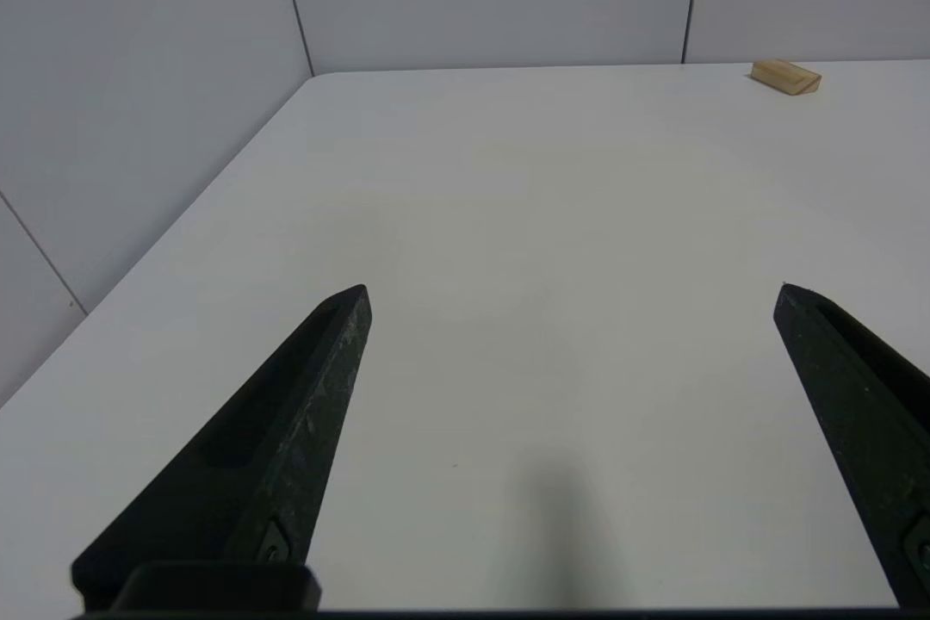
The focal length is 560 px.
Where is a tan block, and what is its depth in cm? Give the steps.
Position in the image: (786, 77)
Edge pixels: (752, 64), (816, 89)
Apparent size = √((816 − 752)² + (89 − 64)²) = 69 px
Physical size ≈ 6.6 cm
Distance = focal length × physical size / apparent size = 560 × 6.6 / 69 = 53.6 cm
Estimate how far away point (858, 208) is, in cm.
38.0
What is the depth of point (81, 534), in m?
0.227
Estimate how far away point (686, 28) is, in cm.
56.9
